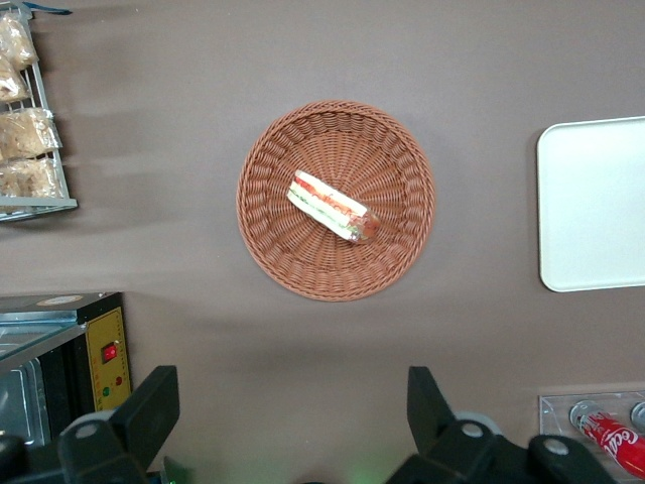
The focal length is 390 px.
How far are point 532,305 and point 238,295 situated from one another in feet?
1.592

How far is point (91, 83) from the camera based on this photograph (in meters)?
0.623

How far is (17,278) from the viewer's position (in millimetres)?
659

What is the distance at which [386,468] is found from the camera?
26.52 inches

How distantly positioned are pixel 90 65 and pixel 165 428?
67.8cm

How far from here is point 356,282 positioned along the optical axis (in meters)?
0.610

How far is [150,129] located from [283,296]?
34.6 centimetres

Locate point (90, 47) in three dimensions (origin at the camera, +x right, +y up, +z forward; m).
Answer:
(-0.374, 0.317, 0.618)

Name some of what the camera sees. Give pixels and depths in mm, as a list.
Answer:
- basket (267, 253): 605 mm
- tray (596, 203): 618 mm
- sandwich (333, 205): 534 mm

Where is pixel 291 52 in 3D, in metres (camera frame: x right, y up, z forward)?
(-0.052, 0.304, 0.610)

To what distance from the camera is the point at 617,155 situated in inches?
24.01

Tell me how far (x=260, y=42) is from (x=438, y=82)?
28.6 cm

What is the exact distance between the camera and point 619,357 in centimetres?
64.3

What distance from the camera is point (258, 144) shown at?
0.573 m

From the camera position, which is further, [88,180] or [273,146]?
[88,180]

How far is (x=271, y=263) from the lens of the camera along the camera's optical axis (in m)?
0.599

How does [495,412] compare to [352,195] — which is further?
[495,412]

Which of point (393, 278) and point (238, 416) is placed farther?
point (238, 416)
